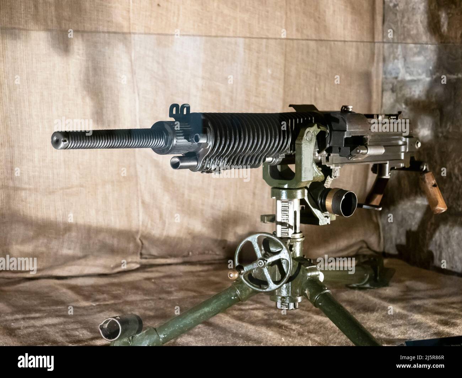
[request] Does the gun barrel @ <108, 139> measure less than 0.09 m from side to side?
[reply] yes
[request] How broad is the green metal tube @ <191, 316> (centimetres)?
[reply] Around 4.1 cm across.
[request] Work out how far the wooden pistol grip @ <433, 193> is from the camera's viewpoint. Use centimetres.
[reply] It's roughly 254.0 cm from the lens.
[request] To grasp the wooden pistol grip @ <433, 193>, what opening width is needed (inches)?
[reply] That'd be about 1.6 in.
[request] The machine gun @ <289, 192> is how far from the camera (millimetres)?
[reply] 2202 mm from the camera.
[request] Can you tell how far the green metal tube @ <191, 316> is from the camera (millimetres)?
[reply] It's roughly 2165 mm from the lens.
